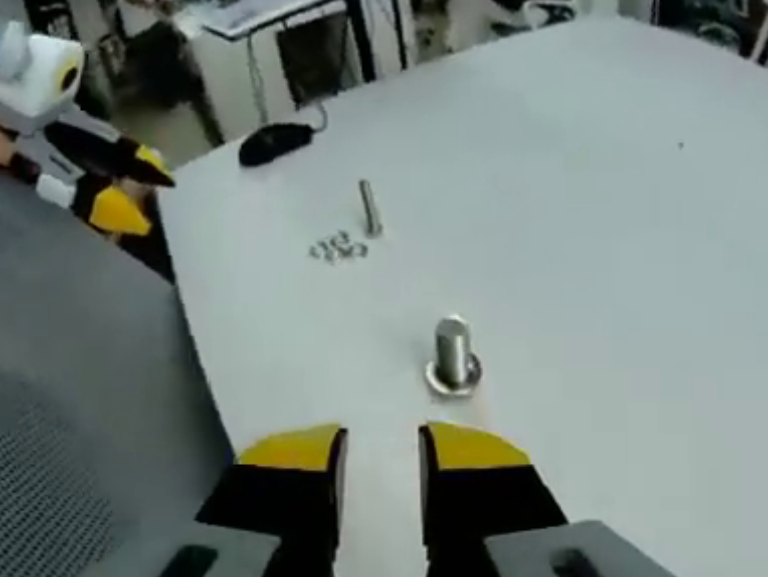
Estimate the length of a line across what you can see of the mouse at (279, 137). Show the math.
True size ≈ 11.1 cm
Opposite edges: (240, 156), (309, 124)
Size in pixels = √((309 − 240)² + (156 − 124)²) = 76 px
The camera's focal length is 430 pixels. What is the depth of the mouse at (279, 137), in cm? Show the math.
Distance = focal length × true size / size in pixels = 430 × 11.1 / 76 = 62.8 cm
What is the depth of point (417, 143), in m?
0.54
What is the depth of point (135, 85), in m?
3.25
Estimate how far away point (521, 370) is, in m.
0.28
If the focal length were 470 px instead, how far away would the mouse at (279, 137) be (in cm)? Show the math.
Distance = focal length × true size / size in pixels = 470 × 11.1 / 76 = 68.6 cm
